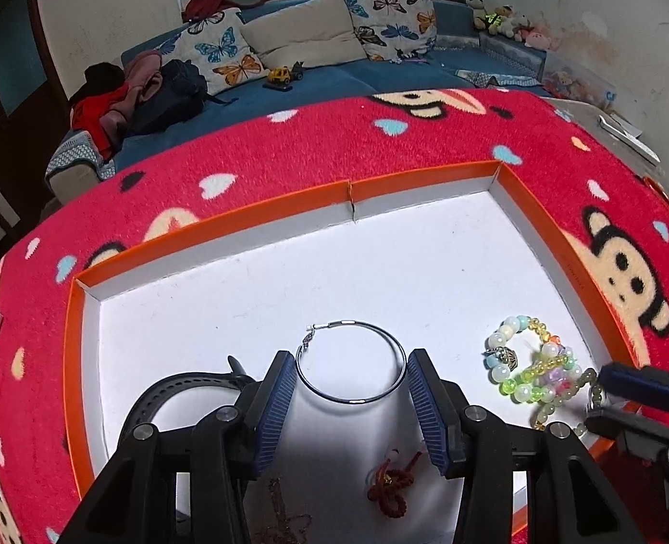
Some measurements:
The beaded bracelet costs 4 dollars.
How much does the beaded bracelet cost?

The beaded bracelet costs 4 dollars.

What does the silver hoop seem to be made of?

It seems to be made of shiny metal.

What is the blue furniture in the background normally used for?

Sitting or lounging on

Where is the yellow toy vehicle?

It is on the blue sofa, near the cushions.

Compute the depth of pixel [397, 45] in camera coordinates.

From the viewpoint of this photo, pixel [397, 45] is 1.256 m away.

